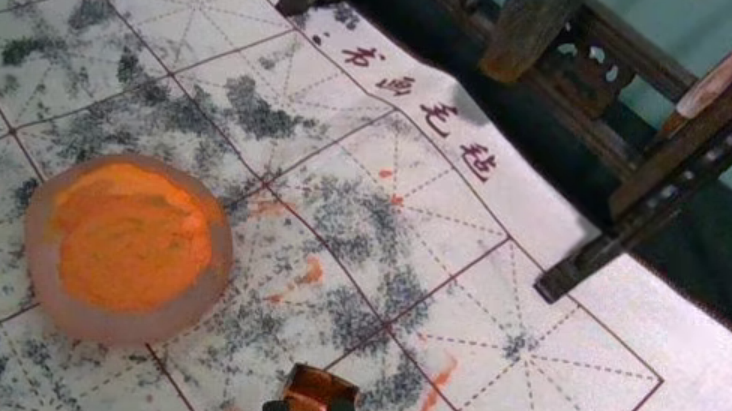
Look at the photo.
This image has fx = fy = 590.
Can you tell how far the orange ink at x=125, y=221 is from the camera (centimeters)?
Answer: 28.2 cm.
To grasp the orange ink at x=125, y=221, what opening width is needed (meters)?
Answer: 0.075 m.
